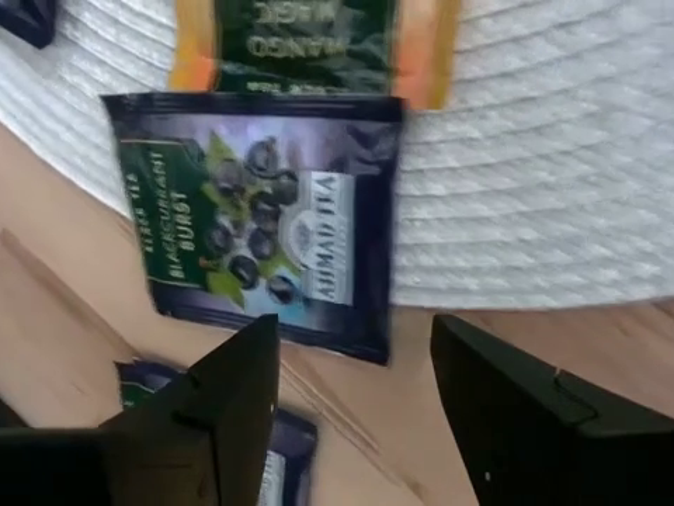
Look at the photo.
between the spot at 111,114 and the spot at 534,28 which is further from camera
the spot at 111,114
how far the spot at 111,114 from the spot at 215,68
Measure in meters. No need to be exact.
0.04 metres
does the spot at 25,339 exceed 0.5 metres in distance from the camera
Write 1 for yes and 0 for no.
0
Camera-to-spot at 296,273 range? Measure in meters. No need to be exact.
0.12 metres
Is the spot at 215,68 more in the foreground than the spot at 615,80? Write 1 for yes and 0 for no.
0
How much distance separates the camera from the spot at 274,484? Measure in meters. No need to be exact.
0.16 metres
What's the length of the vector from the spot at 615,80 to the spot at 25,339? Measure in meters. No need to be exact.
0.23 metres
